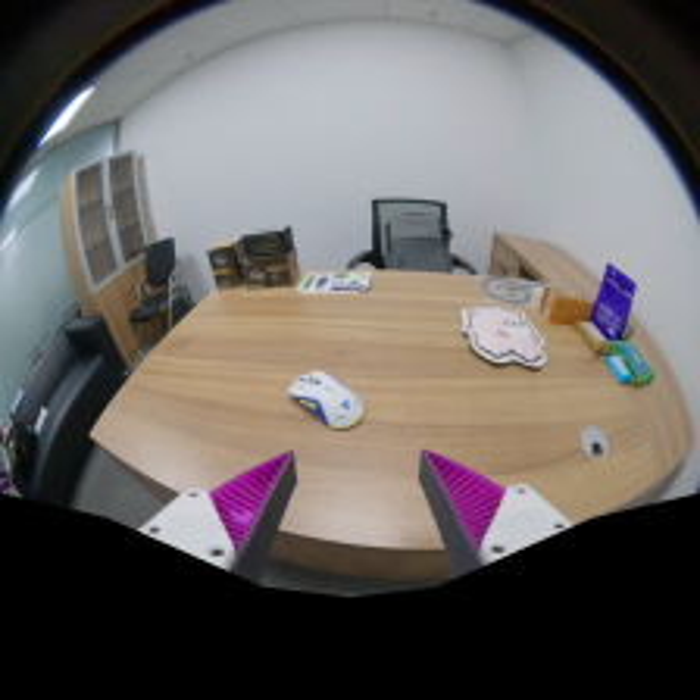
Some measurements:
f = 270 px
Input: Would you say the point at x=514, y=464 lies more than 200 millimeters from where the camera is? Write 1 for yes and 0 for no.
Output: 1
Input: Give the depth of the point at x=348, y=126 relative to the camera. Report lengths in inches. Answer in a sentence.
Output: From where the picture was taken, the point at x=348, y=126 is about 52.0 inches away.
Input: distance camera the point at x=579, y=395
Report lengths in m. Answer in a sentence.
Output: The point at x=579, y=395 appears at a camera distance of 0.360 meters.
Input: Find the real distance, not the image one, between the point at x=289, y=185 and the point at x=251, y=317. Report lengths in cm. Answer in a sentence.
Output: The distance of the point at x=289, y=185 from the point at x=251, y=317 is about 145.8 centimeters.
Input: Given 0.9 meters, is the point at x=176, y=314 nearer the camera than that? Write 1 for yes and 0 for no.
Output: 0
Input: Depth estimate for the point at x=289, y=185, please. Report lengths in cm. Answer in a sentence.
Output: The point at x=289, y=185 appears at a camera distance of 162.7 centimeters.
